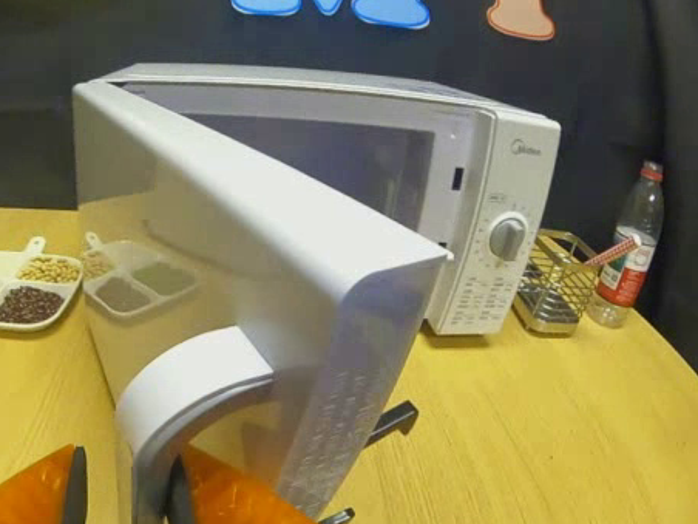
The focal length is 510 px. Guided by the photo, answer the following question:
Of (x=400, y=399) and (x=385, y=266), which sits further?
(x=400, y=399)

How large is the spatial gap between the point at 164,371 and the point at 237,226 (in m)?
0.048

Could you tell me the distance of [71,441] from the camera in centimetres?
29.4

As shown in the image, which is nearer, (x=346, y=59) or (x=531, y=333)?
(x=531, y=333)

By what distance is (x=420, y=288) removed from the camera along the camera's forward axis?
0.117 metres

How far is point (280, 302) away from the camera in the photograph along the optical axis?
0.391 ft

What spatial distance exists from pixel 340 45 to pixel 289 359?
772mm

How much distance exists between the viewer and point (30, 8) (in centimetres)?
59.0

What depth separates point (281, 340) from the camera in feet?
0.396

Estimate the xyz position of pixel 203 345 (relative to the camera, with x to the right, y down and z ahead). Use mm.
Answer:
(-38, 26, 130)

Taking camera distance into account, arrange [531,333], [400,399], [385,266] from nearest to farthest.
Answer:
[385,266] → [400,399] → [531,333]

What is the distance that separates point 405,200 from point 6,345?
397mm

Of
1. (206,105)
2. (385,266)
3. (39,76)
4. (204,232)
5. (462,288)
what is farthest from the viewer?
(39,76)

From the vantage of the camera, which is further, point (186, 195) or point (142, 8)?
point (142, 8)

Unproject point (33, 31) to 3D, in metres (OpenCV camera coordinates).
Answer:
(-0.457, -0.433, 0.608)

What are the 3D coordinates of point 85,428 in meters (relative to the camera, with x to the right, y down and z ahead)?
(-0.178, 0.142, 0.309)

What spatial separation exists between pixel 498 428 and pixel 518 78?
713 millimetres

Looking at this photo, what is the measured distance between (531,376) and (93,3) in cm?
82.6

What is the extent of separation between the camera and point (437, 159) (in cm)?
42.0

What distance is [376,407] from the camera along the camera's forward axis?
0.133 m

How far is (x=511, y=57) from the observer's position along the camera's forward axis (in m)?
0.828

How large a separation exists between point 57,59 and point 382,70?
53.2cm

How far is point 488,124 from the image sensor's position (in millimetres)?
391
